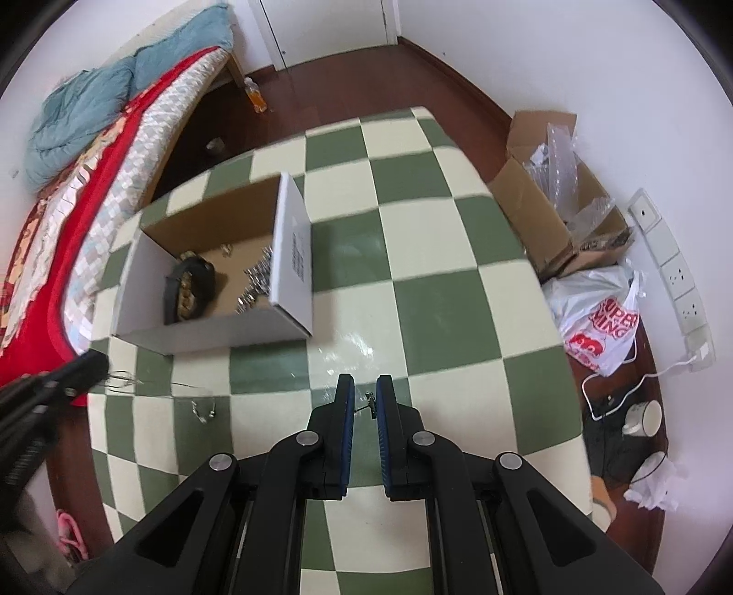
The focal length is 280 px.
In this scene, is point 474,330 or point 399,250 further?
point 399,250

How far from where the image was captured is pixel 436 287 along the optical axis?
0.715 ft

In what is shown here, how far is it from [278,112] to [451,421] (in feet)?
4.924

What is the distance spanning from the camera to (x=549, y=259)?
0.530 meters

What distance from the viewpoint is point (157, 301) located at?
23.5 centimetres

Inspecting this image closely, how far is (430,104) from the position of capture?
968 millimetres

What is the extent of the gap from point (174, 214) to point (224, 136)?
1328 mm

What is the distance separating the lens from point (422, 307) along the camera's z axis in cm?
21.4

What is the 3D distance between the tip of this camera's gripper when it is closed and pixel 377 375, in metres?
0.073

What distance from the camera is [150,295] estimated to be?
0.224 m

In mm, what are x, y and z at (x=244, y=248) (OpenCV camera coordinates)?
(-120, -63, 260)

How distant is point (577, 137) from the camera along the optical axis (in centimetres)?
49.8

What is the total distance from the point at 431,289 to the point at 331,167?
182 mm

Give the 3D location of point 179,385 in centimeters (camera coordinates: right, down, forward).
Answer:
(-17.6, 7.0, 22.1)

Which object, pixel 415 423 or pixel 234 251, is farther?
pixel 234 251

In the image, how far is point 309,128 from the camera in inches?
39.23

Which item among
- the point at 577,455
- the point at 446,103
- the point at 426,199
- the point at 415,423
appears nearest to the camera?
the point at 415,423

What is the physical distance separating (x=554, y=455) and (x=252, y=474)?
20.8 cm

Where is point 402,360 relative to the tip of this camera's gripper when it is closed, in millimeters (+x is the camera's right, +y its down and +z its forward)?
(26, -1, 73)

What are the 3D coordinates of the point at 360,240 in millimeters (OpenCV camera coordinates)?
(-3, -62, 243)

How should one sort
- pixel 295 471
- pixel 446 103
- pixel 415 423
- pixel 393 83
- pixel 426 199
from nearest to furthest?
pixel 295 471, pixel 415 423, pixel 426 199, pixel 446 103, pixel 393 83

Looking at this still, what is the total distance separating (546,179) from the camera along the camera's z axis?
58.8 cm

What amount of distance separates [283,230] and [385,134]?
0.214 m

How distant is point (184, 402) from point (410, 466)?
0.235 m

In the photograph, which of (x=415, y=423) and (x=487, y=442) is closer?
(x=415, y=423)

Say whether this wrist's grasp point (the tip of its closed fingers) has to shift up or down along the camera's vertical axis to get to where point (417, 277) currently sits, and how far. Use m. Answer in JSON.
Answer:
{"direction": "up", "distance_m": 0.064}

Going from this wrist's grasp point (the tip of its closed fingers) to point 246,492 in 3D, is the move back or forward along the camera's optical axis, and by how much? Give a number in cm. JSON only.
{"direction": "back", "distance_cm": 7.0}
